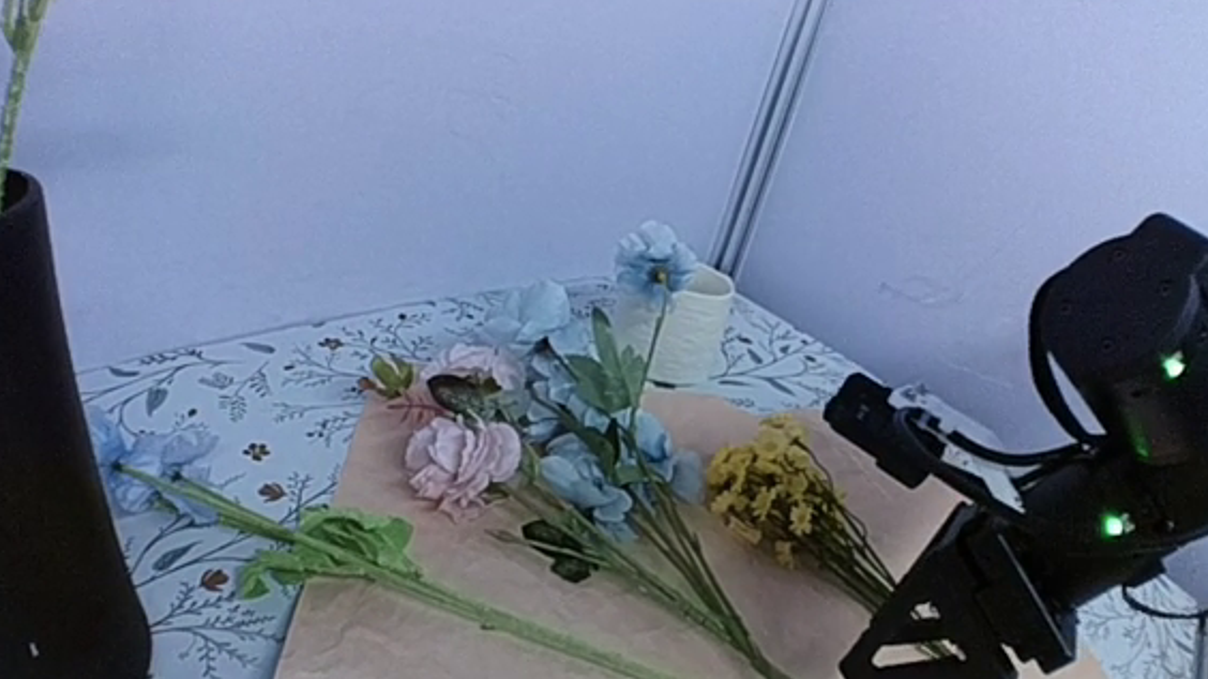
[request] Which direction, left or right from the camera's perspective, does the black vase travel if someone pushes it directly toward the pale blue bloom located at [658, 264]?
[reply] Right.
[request] Laying a cloth over one half of the frame, left or right, which half leaves the black vase uncovered?
[reply] Right.
[request] Cutting a taut straight cable from the camera to each object, which object, the black vase or the pale blue bloom, gets the shorter cable?
[reply] The black vase.
